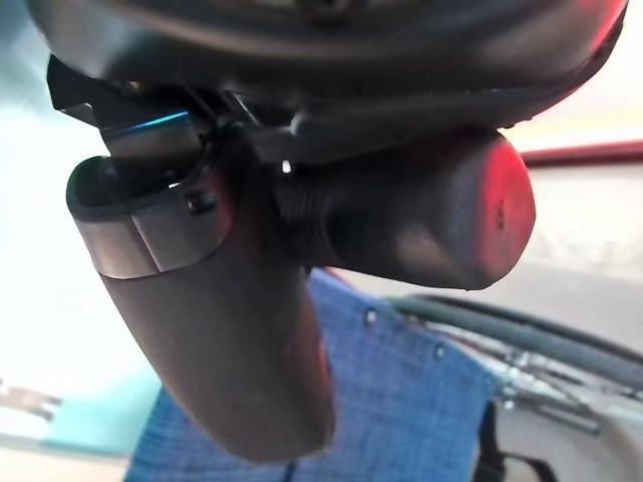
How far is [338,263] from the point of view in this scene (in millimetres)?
87

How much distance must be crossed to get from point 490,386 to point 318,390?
0.439 meters

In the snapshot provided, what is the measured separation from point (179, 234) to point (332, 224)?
40 mm

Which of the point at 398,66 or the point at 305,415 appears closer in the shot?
the point at 398,66

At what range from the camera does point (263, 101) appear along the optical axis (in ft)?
0.197

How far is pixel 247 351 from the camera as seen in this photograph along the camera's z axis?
77 mm

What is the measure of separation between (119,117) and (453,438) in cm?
47.5

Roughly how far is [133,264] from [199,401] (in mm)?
42

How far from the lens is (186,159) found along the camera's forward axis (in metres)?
0.061

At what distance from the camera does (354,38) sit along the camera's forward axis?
0.046 meters

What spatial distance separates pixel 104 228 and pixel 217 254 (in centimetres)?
2.2

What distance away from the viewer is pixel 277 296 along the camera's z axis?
8.0cm

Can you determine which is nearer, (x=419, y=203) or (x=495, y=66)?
(x=495, y=66)

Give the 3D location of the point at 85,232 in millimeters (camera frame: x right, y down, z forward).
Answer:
(-48, -4, 62)

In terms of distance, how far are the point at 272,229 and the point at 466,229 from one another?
47 millimetres

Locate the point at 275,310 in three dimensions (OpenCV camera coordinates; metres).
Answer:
(-0.012, 0.016, 0.079)

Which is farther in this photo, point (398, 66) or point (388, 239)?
point (388, 239)

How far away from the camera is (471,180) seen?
0.069 metres

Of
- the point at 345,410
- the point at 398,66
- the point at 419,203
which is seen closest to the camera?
the point at 398,66

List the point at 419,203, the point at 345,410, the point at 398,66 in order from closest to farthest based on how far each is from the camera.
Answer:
the point at 398,66
the point at 419,203
the point at 345,410

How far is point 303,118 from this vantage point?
0.210ft

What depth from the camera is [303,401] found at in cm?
8.9

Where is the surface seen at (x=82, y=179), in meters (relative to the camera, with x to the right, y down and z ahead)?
(-0.049, -0.015, 0.063)
